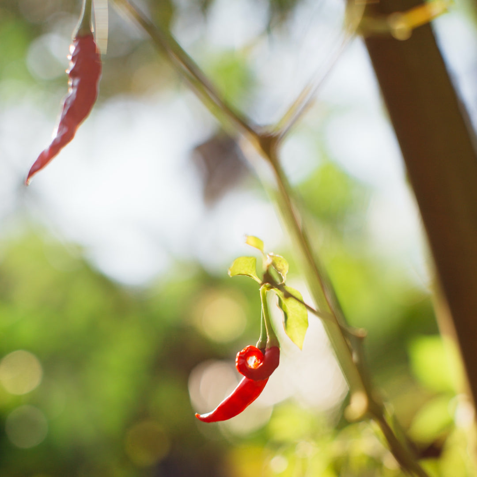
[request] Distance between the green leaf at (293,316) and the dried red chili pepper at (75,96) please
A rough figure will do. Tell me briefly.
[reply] It comes to 106 millimeters.
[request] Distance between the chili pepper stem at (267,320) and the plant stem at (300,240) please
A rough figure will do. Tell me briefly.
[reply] It comes to 49 millimeters.
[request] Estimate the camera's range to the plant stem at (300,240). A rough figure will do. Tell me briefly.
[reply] That's 251 millimeters.
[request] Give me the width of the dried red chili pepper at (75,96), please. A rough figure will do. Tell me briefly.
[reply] 9 millimeters
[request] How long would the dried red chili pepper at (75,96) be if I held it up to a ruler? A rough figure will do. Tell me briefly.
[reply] 56 millimeters, roughly.
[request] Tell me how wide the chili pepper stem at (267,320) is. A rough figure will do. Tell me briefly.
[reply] I'd put it at 2 millimeters.
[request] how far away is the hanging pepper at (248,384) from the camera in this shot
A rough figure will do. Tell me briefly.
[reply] The depth is 220 millimeters.
